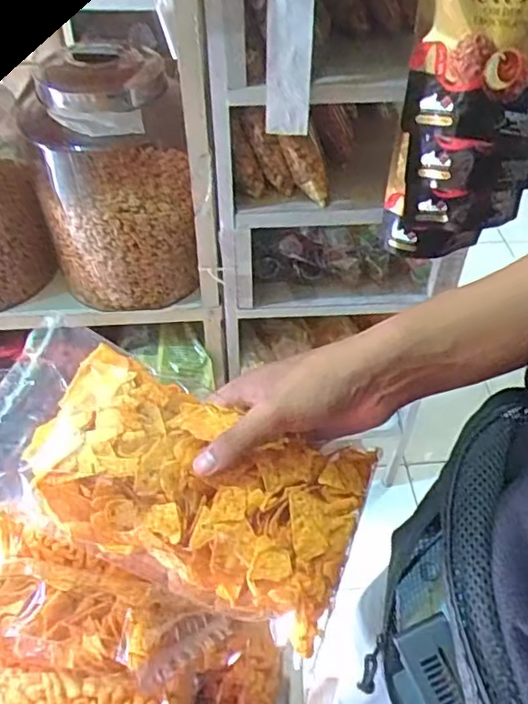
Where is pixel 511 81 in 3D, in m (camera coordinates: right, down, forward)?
(0.267, -0.293, 0.649)

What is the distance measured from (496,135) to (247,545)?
555 millimetres

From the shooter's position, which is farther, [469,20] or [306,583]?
[469,20]

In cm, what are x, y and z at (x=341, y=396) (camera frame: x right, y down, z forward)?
(4.5, 2.6, 35.3)

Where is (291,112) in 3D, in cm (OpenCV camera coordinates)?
(3.3, -28.8, 72.2)

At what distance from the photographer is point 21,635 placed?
17.23 inches

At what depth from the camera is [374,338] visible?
358 millimetres

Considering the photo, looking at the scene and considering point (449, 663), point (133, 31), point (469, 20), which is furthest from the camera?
point (133, 31)

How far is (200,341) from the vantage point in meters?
1.059

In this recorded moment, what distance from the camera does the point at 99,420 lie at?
375 mm

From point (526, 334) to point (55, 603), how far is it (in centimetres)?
38.2

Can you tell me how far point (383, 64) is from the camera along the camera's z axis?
98.8cm

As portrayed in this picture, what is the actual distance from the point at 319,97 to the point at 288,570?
1.953 ft

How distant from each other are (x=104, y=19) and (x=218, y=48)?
1514 mm

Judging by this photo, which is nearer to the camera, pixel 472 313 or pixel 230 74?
pixel 472 313

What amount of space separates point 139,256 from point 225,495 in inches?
24.97

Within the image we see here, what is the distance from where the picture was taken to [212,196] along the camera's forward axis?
0.845 meters

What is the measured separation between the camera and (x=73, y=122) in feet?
2.572

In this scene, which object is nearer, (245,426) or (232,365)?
(245,426)

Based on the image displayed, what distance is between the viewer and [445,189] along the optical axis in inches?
30.07

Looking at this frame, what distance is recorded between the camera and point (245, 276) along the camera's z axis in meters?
0.955

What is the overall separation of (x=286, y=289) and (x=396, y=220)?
0.252m

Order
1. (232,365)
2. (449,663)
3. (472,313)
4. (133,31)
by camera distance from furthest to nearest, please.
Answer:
(133,31)
(232,365)
(472,313)
(449,663)
